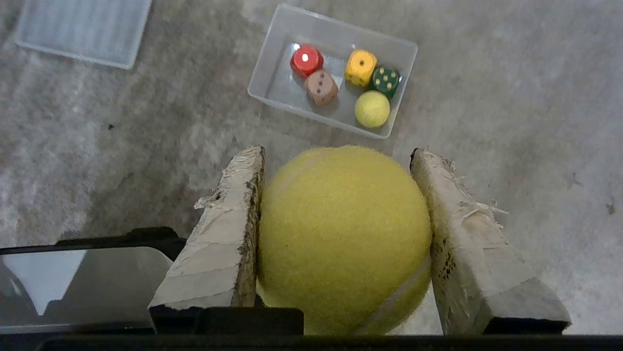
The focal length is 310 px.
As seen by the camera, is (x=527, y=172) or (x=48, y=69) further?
(x=48, y=69)

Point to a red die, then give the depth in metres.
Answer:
[306,60], 0.574 metres

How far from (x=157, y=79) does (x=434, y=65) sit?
0.56 metres

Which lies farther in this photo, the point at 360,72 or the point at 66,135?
the point at 66,135

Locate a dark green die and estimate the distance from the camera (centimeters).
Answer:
(385, 81), 56.1 centimeters

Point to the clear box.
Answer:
(283,29)

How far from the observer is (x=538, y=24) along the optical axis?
605 mm

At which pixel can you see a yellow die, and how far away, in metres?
(360, 67), 0.567 metres

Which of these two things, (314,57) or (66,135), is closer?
(314,57)

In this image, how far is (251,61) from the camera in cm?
63.4

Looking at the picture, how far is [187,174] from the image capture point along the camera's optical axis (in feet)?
2.06

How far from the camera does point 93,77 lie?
0.66 metres

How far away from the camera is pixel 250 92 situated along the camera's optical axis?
58.4 cm

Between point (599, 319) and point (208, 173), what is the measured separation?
798mm

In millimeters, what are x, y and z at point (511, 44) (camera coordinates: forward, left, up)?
(605, -394, 259)

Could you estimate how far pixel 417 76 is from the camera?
24.01 inches

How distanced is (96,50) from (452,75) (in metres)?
0.74

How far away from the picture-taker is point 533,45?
603 mm

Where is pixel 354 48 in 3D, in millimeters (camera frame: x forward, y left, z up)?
(596, -81, 247)

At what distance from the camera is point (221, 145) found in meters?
0.63

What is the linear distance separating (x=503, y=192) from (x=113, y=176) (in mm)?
782

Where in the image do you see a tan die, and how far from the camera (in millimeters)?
(321, 87), 570 millimeters
